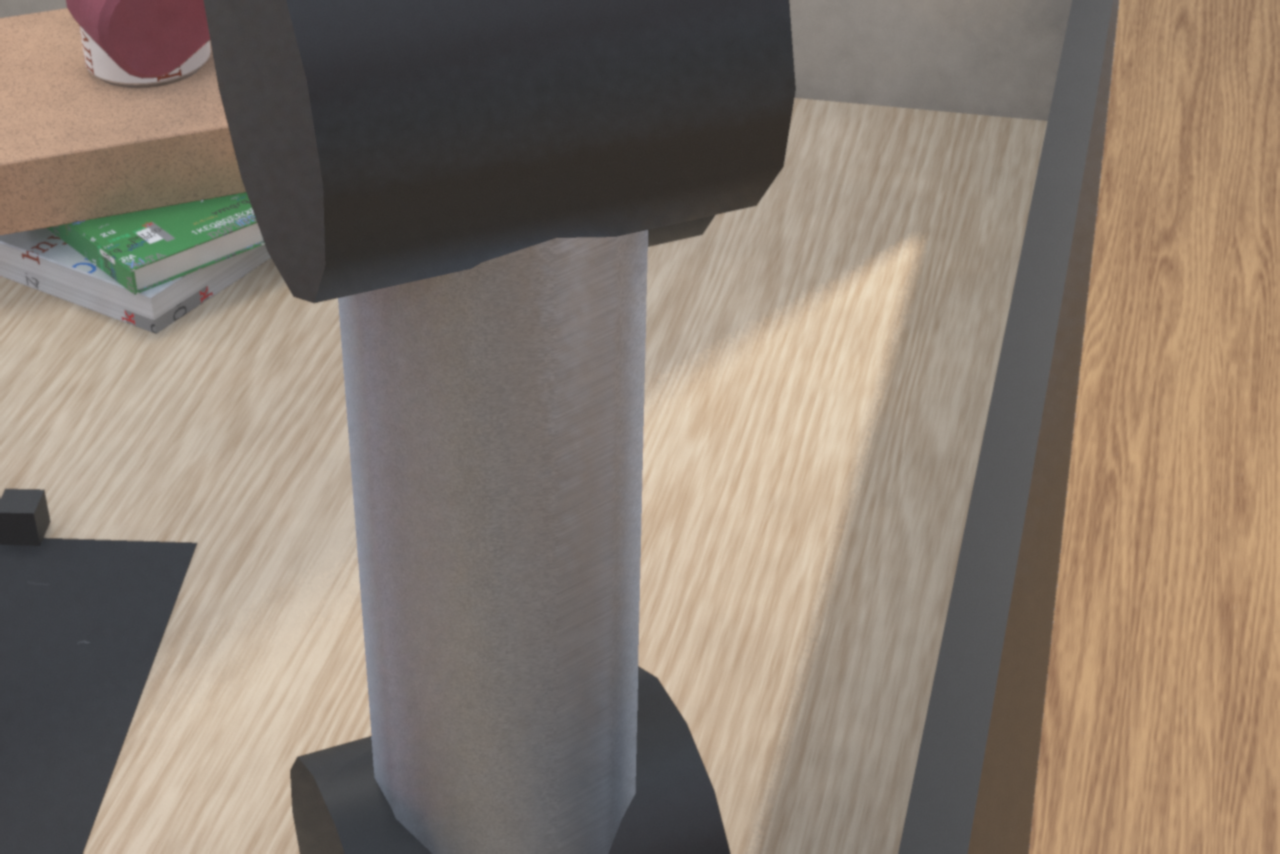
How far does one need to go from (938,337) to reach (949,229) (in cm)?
10.9

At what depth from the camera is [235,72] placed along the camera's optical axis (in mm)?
571

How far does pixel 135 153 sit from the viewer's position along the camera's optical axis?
47.45 inches

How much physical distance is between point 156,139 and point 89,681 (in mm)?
341

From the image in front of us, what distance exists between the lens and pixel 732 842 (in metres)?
0.892

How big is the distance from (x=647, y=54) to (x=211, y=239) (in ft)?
2.318

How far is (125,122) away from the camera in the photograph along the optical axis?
1219 millimetres

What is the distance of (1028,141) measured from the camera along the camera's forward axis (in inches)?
53.23

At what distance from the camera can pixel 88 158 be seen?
1.198 meters

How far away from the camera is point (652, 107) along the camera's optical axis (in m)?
0.532

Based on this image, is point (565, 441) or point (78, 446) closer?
point (565, 441)

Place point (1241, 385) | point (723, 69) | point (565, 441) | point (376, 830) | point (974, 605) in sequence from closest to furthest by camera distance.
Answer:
point (723, 69), point (565, 441), point (376, 830), point (974, 605), point (1241, 385)

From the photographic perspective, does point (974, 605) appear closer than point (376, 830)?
No

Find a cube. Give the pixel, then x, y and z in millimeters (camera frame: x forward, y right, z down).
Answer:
(23, 517), at (1041, -269, 40)

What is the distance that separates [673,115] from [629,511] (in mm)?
138

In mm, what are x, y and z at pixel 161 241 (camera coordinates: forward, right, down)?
(1198, -240, -93)

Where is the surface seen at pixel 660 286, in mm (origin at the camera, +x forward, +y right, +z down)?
(1226, 11, -72)

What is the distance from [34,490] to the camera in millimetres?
1054
